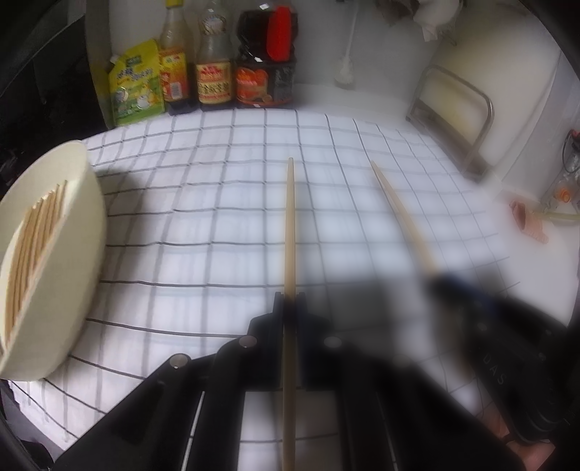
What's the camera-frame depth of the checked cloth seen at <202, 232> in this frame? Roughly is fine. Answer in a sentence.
From the viewpoint of this photo, the checked cloth seen at <202, 232> is 7in away.

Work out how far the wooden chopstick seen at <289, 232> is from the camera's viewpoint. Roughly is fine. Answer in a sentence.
Measured from the camera, the wooden chopstick seen at <289, 232> is 6in away.

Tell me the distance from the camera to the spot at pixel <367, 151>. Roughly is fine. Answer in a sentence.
The distance between the lens and the spot at pixel <367, 151> is 11in.

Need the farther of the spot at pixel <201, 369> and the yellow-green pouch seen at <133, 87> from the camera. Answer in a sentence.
Of the spot at pixel <201, 369> and the yellow-green pouch seen at <133, 87>, the more distant from the viewpoint is the yellow-green pouch seen at <133, 87>.

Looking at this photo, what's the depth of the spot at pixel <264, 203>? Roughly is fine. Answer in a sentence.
In this image, the depth of the spot at pixel <264, 203> is roughly 8in.

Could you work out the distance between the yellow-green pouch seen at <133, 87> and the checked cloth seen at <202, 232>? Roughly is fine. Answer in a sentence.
The 3D distance between the yellow-green pouch seen at <133, 87> and the checked cloth seen at <202, 232> comes to 15in.

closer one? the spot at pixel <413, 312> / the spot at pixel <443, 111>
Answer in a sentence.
Of the two, the spot at pixel <413, 312> and the spot at pixel <443, 111>, the one nearest the camera is the spot at pixel <413, 312>.

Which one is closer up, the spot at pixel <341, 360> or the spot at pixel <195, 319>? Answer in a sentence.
Between the spot at pixel <341, 360> and the spot at pixel <195, 319>, the one closer to the camera is the spot at pixel <341, 360>.

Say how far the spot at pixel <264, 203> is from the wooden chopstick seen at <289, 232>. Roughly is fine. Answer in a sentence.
The actual distance between the spot at pixel <264, 203> and the wooden chopstick seen at <289, 232> is close to 3in.

